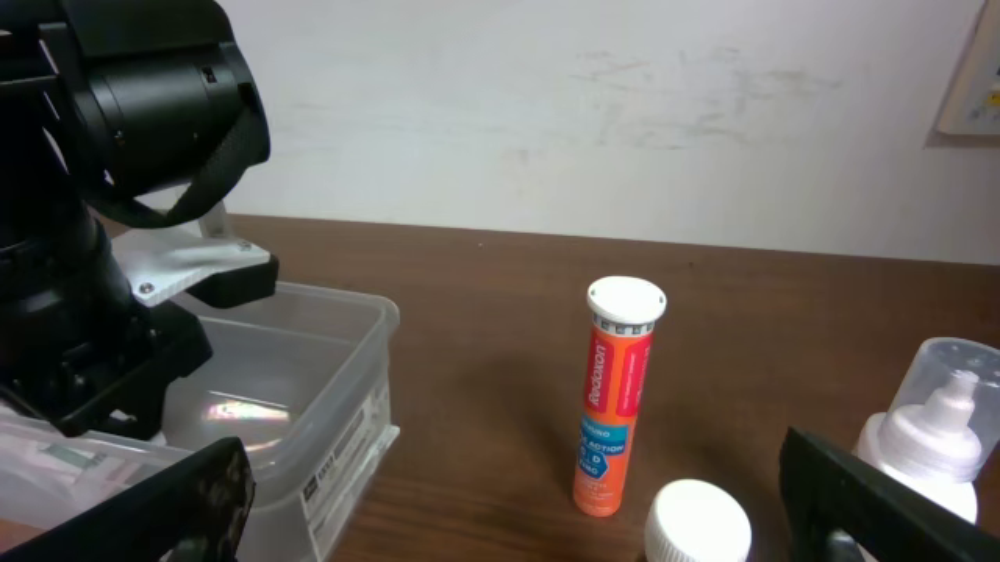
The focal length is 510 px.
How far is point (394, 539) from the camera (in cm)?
26.7
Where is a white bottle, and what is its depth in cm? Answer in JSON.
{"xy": [928, 439], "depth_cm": 18.1}
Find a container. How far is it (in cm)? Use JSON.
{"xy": [627, 302], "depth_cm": 22.0}
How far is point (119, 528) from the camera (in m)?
0.06
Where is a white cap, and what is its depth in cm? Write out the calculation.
Pixel: (696, 523)
Opposite edges: (647, 520), (747, 520)
Size in pixels = 747 - 647 = 100 px
Real size ~ 2.9 cm
Distance = focal length * real size / size in pixels = 510 * 2.9 / 100 = 14.8 cm
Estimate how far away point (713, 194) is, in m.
0.56
